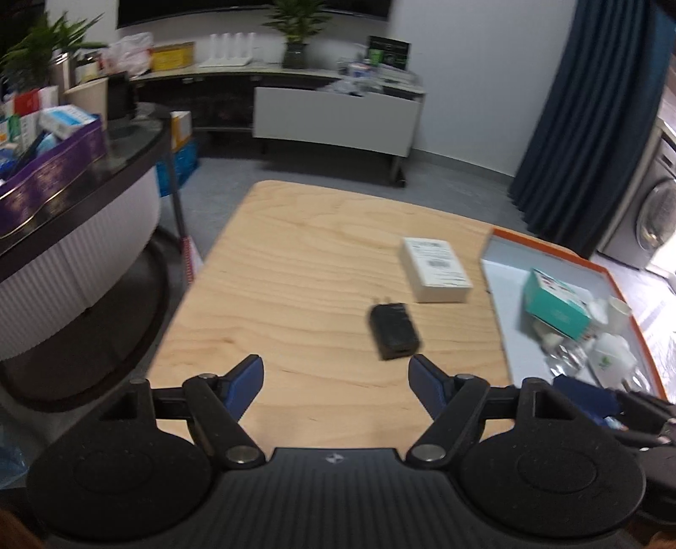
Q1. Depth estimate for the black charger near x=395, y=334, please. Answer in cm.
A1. Roughly 25.5 cm

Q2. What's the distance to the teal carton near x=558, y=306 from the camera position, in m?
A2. Roughly 0.258 m

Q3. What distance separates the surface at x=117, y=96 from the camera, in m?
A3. Roughly 0.450 m

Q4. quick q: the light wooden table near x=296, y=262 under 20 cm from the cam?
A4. No

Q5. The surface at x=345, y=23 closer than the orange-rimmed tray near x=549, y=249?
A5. No

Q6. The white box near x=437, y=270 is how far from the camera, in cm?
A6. Roughly 31.4 cm

